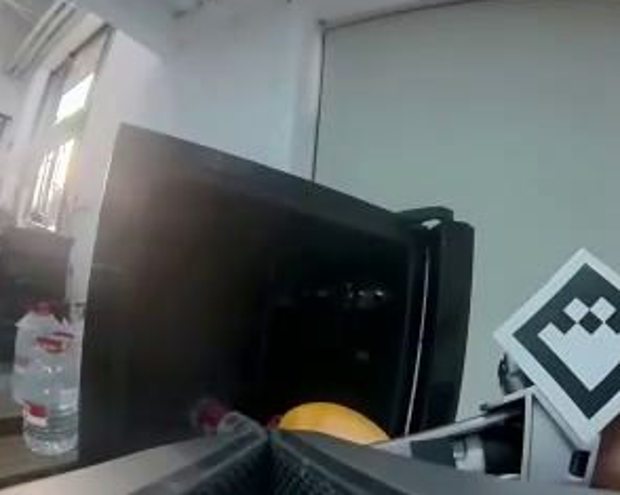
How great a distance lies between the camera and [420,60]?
168.9 centimetres

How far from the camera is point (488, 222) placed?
141.6 centimetres

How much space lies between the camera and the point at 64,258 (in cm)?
192.4

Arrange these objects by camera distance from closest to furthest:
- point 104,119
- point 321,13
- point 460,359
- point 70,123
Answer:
point 460,359 → point 321,13 → point 104,119 → point 70,123

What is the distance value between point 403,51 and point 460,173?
84.6 cm

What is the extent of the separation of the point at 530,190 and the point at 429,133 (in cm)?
56.6

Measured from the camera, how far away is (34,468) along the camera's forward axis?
0.873 metres

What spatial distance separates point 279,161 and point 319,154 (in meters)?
0.307

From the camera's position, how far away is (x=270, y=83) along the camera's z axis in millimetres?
1788

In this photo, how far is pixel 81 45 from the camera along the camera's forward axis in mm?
4654

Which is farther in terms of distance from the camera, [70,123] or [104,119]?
[70,123]

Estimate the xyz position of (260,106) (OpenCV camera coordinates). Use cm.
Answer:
(-27.4, -83.2, 178.7)

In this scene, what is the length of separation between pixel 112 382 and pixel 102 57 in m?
5.692

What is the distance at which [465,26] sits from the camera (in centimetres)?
161.2

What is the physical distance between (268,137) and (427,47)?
3.495ft

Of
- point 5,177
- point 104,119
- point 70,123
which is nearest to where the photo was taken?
point 104,119

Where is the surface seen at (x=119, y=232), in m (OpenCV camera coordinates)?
(-0.145, -0.013, 0.218)

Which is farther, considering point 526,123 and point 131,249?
point 526,123

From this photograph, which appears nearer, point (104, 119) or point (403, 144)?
point (403, 144)

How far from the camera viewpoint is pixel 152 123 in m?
2.266

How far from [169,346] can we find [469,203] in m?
1.436

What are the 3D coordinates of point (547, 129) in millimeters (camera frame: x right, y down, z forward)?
(1148, -579, 1357)

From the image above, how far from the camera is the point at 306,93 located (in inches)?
70.50
